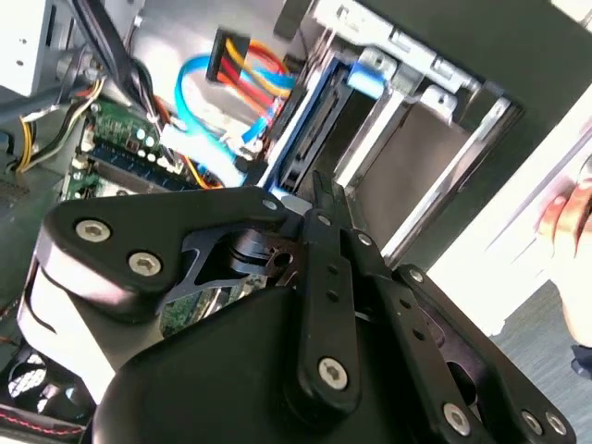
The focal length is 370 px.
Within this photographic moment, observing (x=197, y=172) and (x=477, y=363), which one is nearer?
(x=477, y=363)

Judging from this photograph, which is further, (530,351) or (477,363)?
(530,351)

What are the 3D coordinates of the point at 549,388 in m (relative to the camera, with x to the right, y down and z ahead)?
(1.275, 0.841, 1.809)

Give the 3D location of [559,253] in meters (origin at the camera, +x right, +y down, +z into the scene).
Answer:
(0.273, 0.035, 0.374)

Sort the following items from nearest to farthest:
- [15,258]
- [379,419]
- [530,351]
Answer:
1. [379,419]
2. [15,258]
3. [530,351]

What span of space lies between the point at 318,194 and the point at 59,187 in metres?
0.33

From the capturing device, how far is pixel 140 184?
340 mm

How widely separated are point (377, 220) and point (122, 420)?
0.25 m

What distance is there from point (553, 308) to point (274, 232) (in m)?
1.85

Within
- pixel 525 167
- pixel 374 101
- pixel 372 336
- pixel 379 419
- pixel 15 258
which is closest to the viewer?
pixel 379 419

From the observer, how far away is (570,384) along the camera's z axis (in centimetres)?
179.3

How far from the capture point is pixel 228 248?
0.357 ft

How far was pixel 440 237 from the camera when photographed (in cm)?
19.1

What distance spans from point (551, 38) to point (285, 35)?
10.8 cm

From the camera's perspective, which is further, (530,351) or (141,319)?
(530,351)

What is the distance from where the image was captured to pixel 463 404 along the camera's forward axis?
7.1cm

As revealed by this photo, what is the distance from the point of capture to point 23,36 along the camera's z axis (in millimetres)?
156

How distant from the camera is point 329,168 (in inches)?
7.72

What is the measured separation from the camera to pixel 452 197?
0.18 metres

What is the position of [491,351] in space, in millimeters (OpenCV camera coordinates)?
(52, 35, 96)

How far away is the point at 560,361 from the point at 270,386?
216.7 cm

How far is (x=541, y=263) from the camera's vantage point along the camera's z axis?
0.41 meters

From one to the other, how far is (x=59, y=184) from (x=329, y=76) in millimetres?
301
